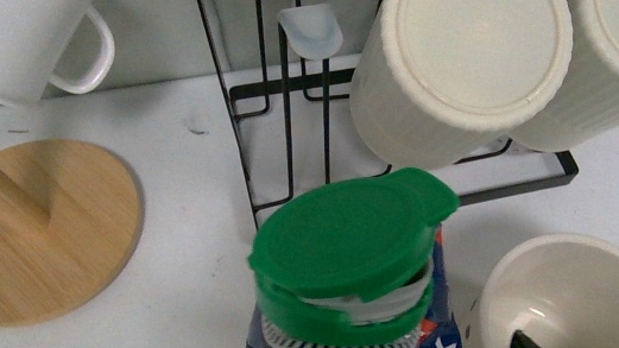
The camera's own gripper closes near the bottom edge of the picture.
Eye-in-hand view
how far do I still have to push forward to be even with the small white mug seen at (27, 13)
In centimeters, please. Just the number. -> 13.1
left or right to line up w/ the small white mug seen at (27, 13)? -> left
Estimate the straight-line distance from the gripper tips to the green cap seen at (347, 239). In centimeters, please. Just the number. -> 3.7
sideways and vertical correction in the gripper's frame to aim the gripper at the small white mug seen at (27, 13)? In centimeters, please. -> left 14.0 and up 5.2
